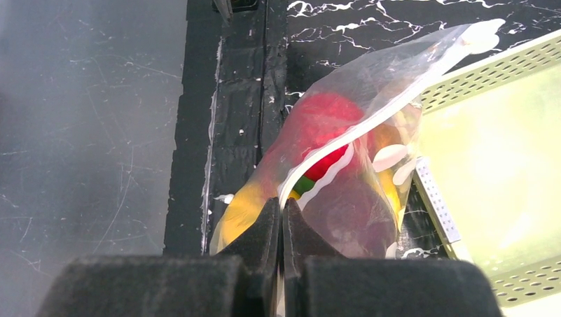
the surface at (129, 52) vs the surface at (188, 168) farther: The surface at (129, 52).
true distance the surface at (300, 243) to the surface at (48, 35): 628 mm.
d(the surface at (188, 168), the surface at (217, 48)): 179 mm.
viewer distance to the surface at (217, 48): 443 mm.
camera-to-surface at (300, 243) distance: 88 mm.
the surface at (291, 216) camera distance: 114 mm.
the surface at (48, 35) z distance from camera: 516 mm.
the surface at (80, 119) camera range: 461 mm.
